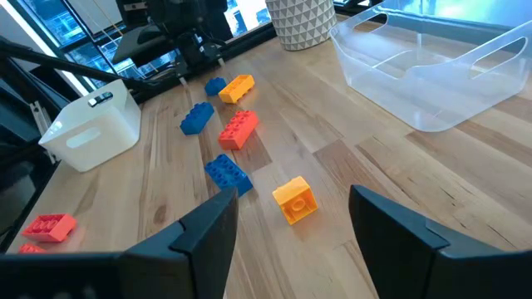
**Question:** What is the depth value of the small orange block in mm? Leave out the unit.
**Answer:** 244

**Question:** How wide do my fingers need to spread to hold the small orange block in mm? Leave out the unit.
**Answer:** 34

